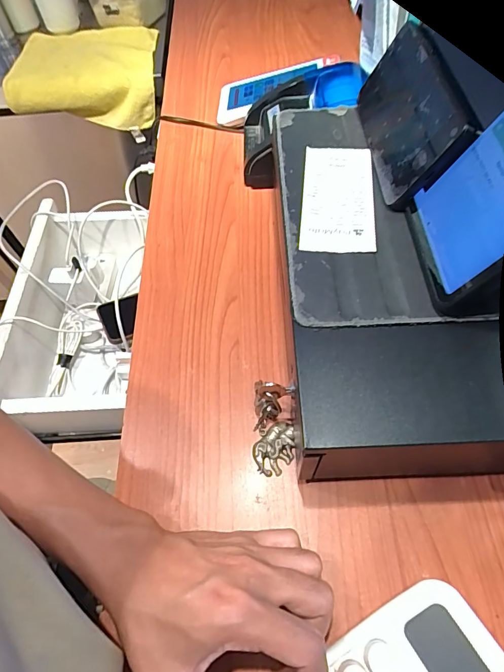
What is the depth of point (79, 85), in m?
0.789
